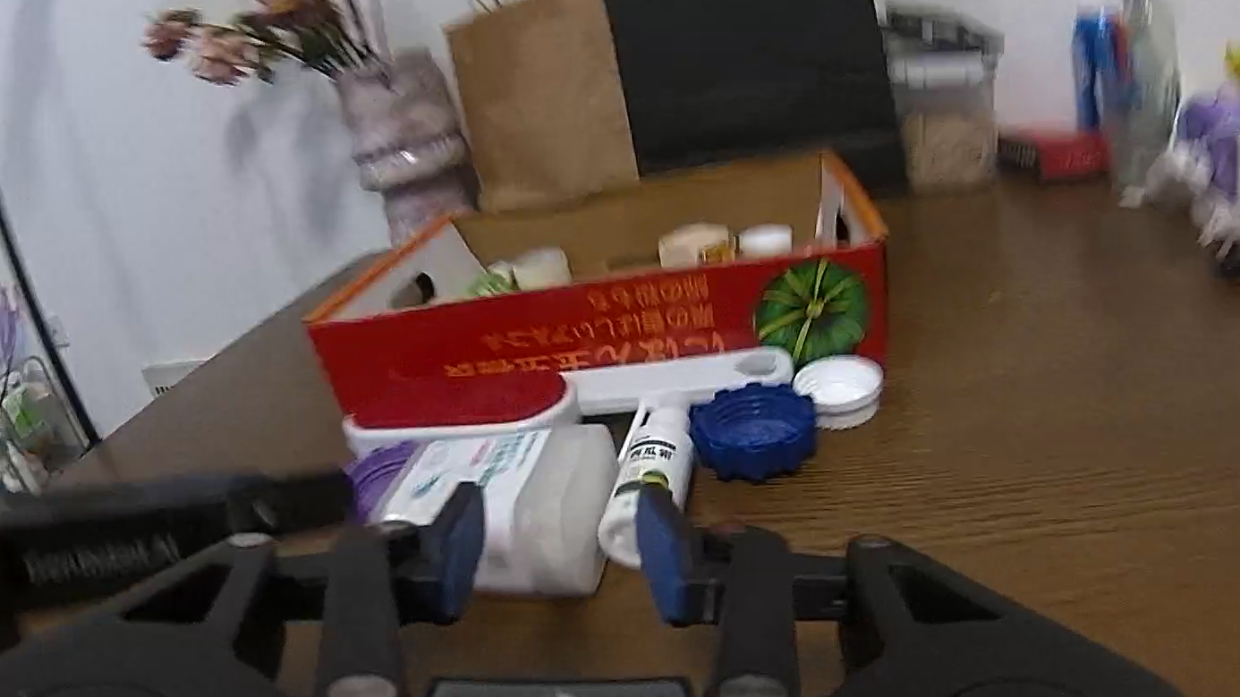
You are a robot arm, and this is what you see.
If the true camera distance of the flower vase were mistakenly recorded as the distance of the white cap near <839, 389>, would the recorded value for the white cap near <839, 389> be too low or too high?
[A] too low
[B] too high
B
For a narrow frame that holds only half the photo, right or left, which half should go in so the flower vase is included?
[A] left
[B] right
A
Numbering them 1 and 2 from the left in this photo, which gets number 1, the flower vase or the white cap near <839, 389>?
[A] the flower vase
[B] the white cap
A
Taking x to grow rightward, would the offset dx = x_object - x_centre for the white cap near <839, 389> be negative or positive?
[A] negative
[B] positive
B
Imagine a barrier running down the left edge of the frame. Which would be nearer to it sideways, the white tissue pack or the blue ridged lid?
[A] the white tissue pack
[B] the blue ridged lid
A
